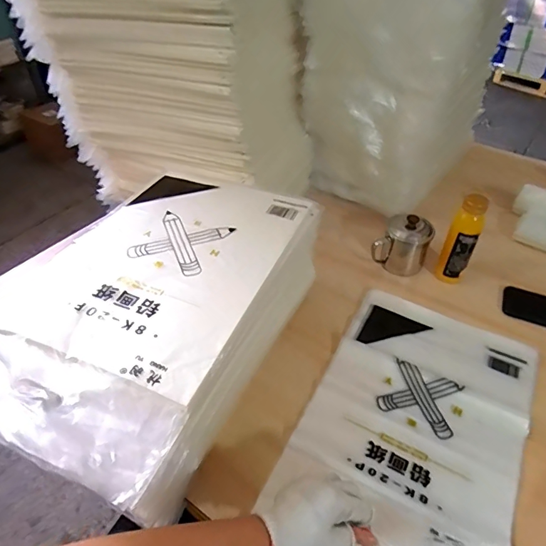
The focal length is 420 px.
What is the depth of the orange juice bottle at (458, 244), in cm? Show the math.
Endpoints: (480, 194), (443, 281)
Physical size ~ 17.3 cm
Size in pixels = sqrt((480 - 443)**2 + (281 - 194)**2) = 95 px
Depth = focal length * physical size / size in pixels = 420 * 17.3 / 95 = 76.5 cm
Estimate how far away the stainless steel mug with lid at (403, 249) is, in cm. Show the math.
Endpoints: (414, 214), (391, 273)
Physical size ~ 12.5 cm
Size in pixels = sqrt((414 - 391)**2 + (273 - 214)**2) = 63 px
Depth = focal length * physical size / size in pixels = 420 * 12.5 / 63 = 83.3 cm
